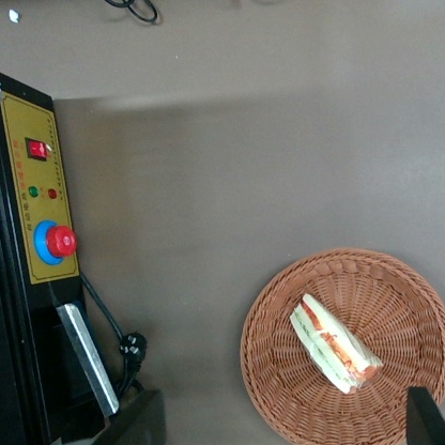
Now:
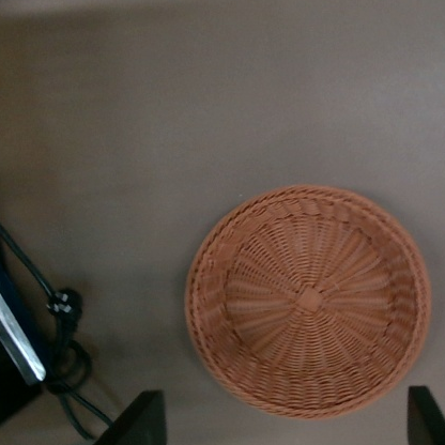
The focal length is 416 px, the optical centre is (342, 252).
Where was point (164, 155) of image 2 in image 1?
[227, 220]
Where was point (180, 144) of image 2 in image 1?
[241, 212]
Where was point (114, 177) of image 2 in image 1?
[184, 237]
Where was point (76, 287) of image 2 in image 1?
[143, 331]
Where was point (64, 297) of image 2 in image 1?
[133, 340]
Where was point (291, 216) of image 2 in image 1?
[333, 273]
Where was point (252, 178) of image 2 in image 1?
[301, 240]
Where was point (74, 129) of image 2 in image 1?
[154, 198]
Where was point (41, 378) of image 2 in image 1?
[114, 410]
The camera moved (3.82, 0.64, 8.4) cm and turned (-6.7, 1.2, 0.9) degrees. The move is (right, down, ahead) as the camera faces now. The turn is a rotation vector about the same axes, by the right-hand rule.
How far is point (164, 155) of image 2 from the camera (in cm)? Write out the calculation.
Same point in image 1: (227, 220)
Lens distortion: small
With the camera's turn undone = (227, 220) rotated by (6.7, -1.2, -0.9) degrees = (215, 172)
Parallax in x = 215 - 164 = 51 px
Pixels from centre = 215 - 342 = -127 px
Depth = (focal length * move right - pixels from centre * move ahead) / parallax = (416 * 3.82 - (-127) * 8.4) / 51 = (1589.12 - (-1066.8)) / 51 = 2655.92 / 51 = 52.1 cm
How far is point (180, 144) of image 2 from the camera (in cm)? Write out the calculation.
Same point in image 1: (241, 212)
Lens distortion: small
With the camera's turn undone = (241, 212) rotated by (6.7, -1.2, -0.9) degrees = (229, 163)
Parallax in x = 229 - 180 = 49 px
Pixels from centre = 229 - 342 = -113 px
Depth = (focal length * move right - pixels from centre * move ahead) / parallax = (416 * 3.82 - (-113) * 8.4) / 49 = (1589.12 - (-949.2)) / 49 = 2538.32 / 49 = 51.8 cm
